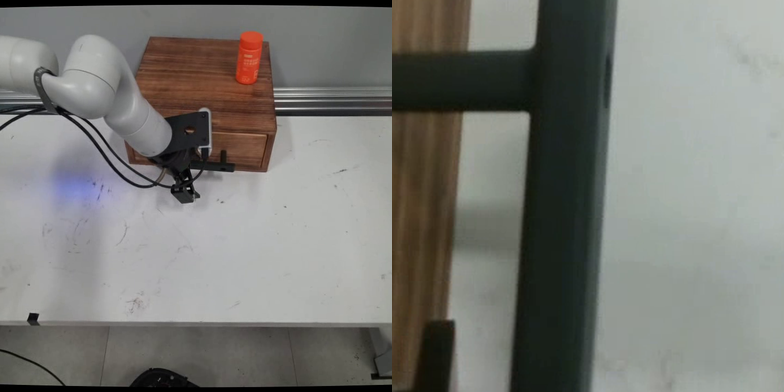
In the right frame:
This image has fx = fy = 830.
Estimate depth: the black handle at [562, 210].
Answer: The black handle at [562, 210] sits about 164 mm away.
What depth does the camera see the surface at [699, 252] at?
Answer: 229 mm from the camera.
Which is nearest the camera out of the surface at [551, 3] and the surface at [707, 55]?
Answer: the surface at [551, 3]
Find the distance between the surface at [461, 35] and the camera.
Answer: Around 242 mm.
